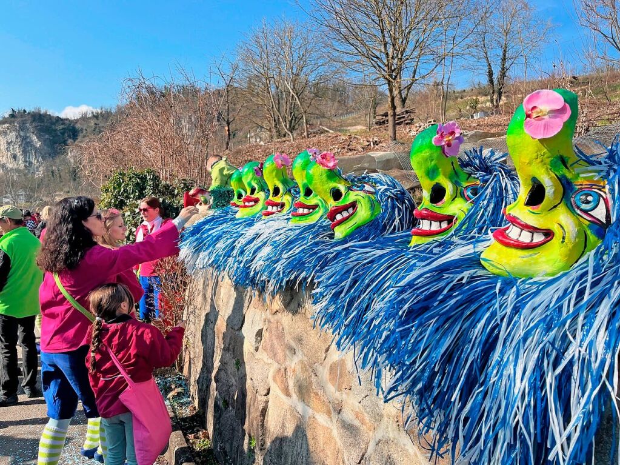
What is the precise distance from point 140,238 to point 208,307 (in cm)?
105

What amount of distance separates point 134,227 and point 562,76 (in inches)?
272

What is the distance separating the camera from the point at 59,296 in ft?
7.93

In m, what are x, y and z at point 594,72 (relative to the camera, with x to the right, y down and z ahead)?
(4.82, -2.72, 7.54)

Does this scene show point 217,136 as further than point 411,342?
Yes

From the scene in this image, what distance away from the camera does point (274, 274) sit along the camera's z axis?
6.94 ft

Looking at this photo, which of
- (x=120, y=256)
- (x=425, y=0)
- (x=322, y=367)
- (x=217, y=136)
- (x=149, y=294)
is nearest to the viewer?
(x=322, y=367)

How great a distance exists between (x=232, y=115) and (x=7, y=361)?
20927 millimetres

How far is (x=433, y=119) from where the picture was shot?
1486 centimetres

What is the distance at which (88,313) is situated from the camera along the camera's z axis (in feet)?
7.93

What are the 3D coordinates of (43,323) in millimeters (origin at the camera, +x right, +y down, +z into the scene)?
(-1493, 509, 2487)

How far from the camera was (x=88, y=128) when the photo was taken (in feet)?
142

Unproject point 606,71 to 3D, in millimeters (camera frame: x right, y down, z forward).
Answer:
(5062, -2744, 7587)

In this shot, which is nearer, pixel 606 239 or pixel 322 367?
pixel 606 239

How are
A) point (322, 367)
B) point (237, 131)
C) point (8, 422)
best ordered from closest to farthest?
point (322, 367) < point (8, 422) < point (237, 131)

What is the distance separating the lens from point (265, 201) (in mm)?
3240

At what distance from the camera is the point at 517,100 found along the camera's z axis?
10997 millimetres

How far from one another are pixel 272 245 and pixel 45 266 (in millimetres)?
1221

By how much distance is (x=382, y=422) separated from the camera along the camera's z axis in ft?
4.84

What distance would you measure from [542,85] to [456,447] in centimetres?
888

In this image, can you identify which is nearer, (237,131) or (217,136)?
(217,136)

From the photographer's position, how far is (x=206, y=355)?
3.60m

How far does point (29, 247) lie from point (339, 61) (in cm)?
1064
